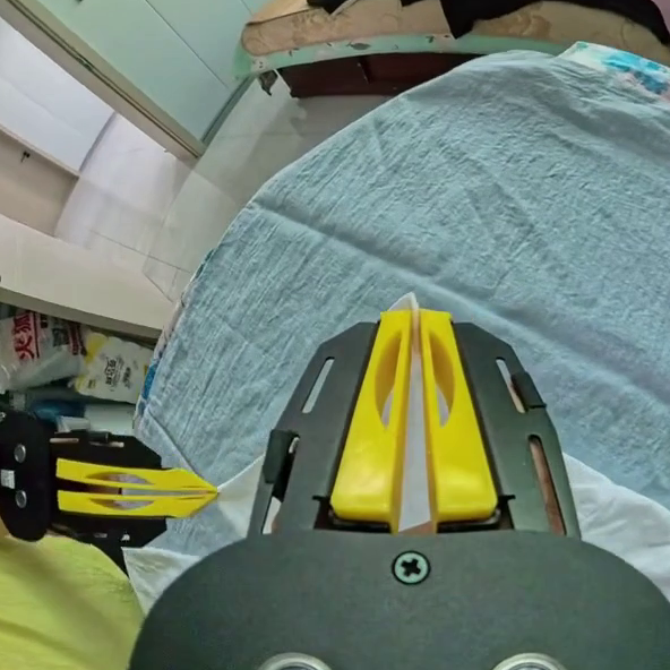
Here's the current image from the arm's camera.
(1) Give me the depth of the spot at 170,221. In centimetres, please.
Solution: approx. 177.5 cm
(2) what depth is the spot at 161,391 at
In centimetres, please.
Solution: approx. 31.9 cm
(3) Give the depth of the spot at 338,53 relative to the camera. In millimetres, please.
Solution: approx. 988 mm
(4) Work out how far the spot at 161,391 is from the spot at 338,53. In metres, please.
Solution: approx. 1.363 m
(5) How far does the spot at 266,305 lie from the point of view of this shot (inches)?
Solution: approx. 10.7 in
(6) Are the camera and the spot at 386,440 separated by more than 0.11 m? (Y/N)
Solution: N
